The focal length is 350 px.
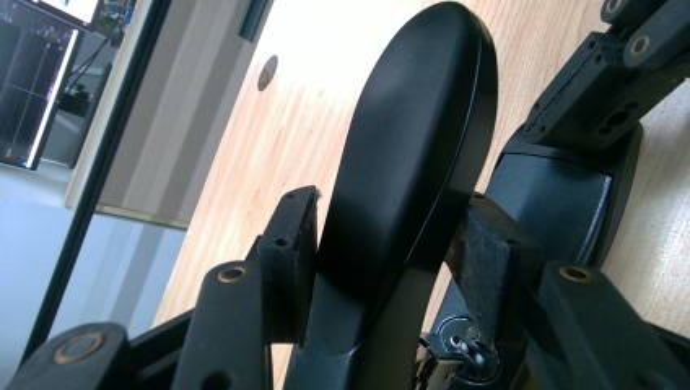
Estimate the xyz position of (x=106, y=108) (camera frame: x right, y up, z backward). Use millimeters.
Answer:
(-810, 294, -1185)

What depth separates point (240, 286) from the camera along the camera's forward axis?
63 mm

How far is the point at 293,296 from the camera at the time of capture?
0.240ft

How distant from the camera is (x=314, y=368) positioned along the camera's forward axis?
82 millimetres

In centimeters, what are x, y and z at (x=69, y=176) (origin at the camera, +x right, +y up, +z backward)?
(-125.7, 8.4, -158.9)

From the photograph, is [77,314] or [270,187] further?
[77,314]

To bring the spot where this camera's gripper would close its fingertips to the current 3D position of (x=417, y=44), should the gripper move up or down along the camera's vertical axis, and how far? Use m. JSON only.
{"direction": "up", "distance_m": 0.034}

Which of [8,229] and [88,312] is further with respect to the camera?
[88,312]

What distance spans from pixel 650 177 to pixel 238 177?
0.388 meters

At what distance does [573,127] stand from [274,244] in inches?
4.14

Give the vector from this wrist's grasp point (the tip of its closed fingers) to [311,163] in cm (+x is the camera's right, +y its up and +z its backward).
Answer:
(-4.0, 3.0, -19.9)

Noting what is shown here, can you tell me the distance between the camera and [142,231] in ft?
4.341

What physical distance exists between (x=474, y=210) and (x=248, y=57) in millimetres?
1563

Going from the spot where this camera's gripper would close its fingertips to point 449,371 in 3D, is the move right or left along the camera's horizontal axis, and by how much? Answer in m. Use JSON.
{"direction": "right", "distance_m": 0.026}

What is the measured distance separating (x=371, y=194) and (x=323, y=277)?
25 millimetres

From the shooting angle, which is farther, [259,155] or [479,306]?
[259,155]

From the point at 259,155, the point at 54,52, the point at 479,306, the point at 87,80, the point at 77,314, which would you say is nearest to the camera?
the point at 479,306

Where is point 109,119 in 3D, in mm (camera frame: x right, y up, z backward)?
(-653, 209, -970)

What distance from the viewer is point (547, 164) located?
142 millimetres

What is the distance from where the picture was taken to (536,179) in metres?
0.143

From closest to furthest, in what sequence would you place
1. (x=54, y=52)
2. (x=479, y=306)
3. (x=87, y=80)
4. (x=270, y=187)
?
(x=479, y=306) → (x=270, y=187) → (x=54, y=52) → (x=87, y=80)

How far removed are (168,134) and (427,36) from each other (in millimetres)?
1474

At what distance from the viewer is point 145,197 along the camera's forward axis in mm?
1345

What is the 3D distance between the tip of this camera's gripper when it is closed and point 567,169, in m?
0.080

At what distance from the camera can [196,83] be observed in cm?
137.8

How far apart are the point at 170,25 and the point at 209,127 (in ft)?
1.285

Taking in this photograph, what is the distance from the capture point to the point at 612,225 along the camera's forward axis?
0.413 ft
